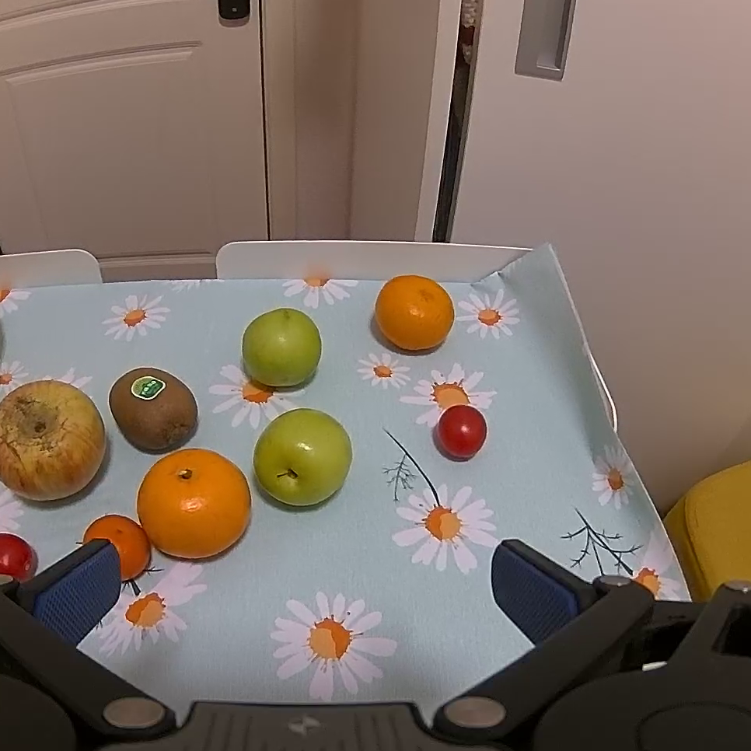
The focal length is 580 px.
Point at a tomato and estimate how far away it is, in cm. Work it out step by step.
Pixel: (459, 429)
Edge pixels: (461, 404), (461, 459)
Apparent span = 459 - 404 = 55 px
Actual span ≈ 3.4 cm
Depth = focal length × actual span / apparent span = 580 × 3.4 / 55 = 35.9 cm
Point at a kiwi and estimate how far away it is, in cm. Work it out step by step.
Pixel: (153, 408)
Edge pixels: (118, 426), (190, 390)
Apparent span = √((190 - 118)² + (426 - 390)²) = 80 px
Actual span ≈ 5.0 cm
Depth = focal length × actual span / apparent span = 580 × 5.0 / 80 = 36.2 cm
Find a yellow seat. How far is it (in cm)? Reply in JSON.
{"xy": [736, 524], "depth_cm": 67.8}
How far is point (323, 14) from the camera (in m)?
1.005
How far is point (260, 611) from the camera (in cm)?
29.3
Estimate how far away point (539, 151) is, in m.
0.461
